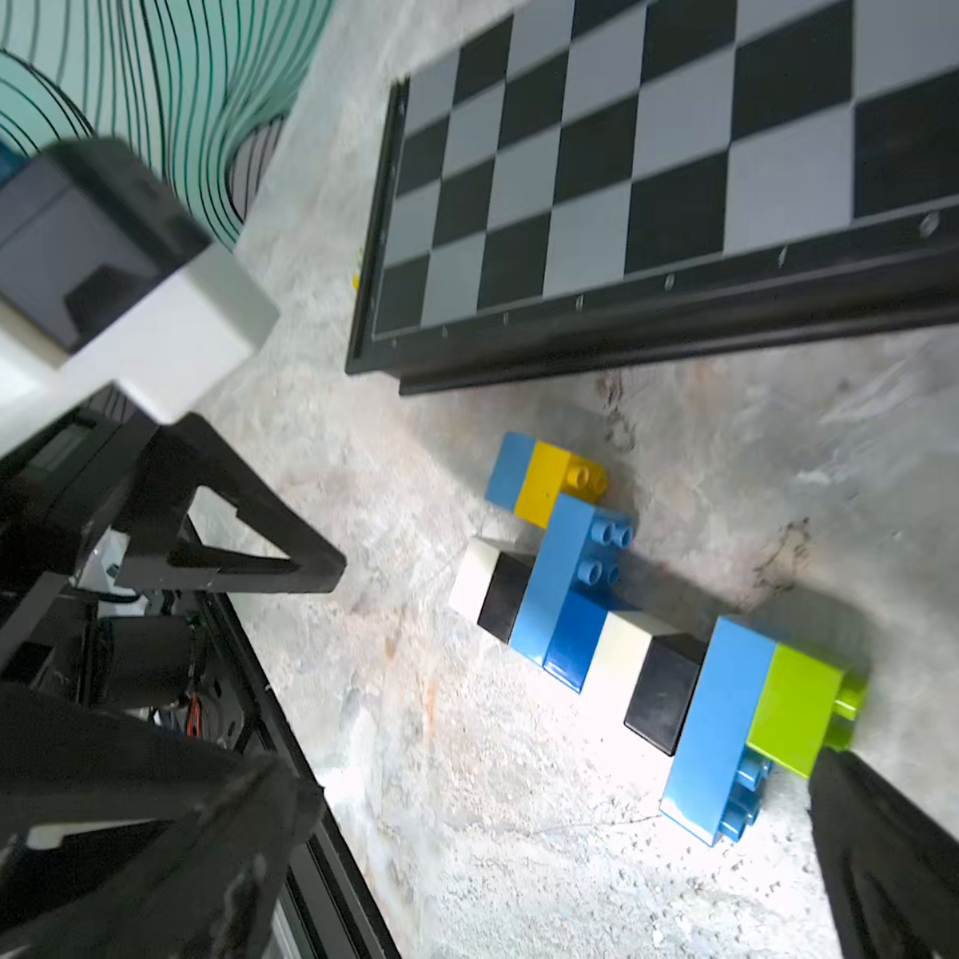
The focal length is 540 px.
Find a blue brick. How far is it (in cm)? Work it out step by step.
Location: (717, 777)
Edge pixels: (699, 838), (761, 634)
Span in pixels = sqrt((761 - 699)^2 + (838 - 634)^2) = 213 px
Actual span ≈ 6.3 cm
Depth = focal length * actual span / span in pixels = 540 * 6.3 / 213 = 16.0 cm
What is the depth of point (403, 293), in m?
0.28
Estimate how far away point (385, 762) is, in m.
0.29
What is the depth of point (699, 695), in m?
0.17
